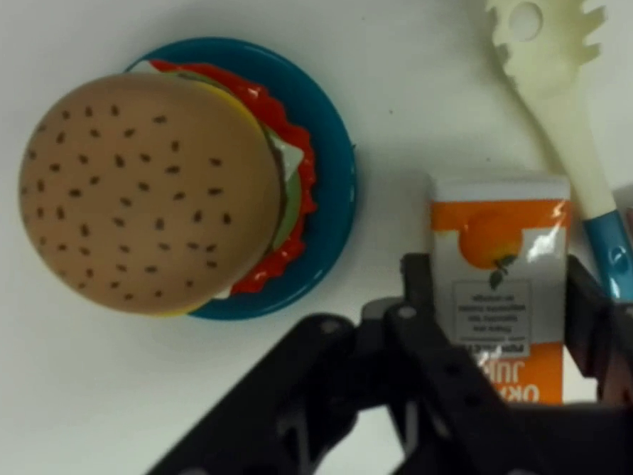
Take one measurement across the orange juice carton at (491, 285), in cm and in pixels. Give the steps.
Actual size ~ 3.7 cm
Opposite edges: (434, 282), (564, 289)
Size in the image = sqrt((564 - 434)**2 + (289 - 282)**2) = 130 px
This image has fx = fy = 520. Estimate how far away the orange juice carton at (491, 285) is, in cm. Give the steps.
Depth = focal length * actual size / size in the image = 520 * 3.7 / 130 = 14.8 cm
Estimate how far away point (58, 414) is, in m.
0.208
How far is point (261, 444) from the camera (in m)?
0.086
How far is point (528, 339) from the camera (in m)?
0.150
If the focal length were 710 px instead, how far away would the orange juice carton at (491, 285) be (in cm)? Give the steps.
Depth = focal length * actual size / size in the image = 710 * 3.7 / 130 = 20.2 cm
